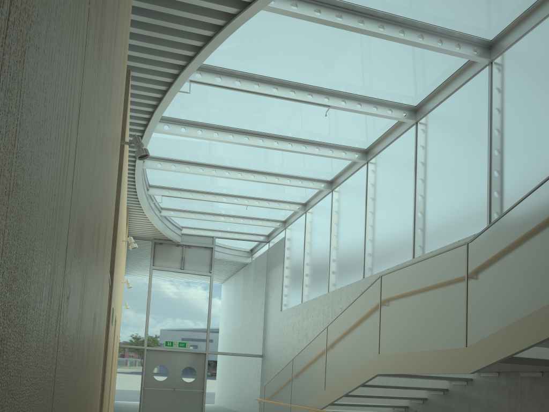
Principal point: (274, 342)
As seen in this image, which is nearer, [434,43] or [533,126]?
[533,126]

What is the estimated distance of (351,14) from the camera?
573 centimetres

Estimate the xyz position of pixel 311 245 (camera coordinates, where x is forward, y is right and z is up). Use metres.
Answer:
(12.28, 1.00, 2.60)

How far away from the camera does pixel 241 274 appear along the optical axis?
15.7 metres

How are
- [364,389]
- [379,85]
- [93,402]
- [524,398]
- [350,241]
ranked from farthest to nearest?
1. [350,241]
2. [364,389]
3. [379,85]
4. [524,398]
5. [93,402]

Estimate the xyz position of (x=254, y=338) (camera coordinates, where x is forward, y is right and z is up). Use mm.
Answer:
(15712, -675, 126)

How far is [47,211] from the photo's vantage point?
2.34 ft

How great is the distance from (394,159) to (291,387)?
4746 mm

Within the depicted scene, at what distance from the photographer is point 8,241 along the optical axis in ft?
1.65

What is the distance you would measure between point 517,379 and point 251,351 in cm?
1077

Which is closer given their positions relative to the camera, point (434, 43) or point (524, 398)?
point (524, 398)

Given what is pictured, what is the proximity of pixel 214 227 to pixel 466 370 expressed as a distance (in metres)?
12.3

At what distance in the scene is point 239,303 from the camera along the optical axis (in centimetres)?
1562

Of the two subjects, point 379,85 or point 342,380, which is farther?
point 379,85

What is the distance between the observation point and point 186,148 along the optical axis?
31.1ft

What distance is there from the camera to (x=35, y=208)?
0.62 metres

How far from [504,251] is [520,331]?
0.73m

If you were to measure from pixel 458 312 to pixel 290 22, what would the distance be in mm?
4442

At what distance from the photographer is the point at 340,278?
10.5 metres

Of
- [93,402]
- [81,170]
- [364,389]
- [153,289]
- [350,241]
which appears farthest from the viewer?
[153,289]

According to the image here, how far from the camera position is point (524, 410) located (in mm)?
5409

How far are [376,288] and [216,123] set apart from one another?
4.88 m

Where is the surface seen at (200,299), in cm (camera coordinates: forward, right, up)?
(1520, -248, 145)
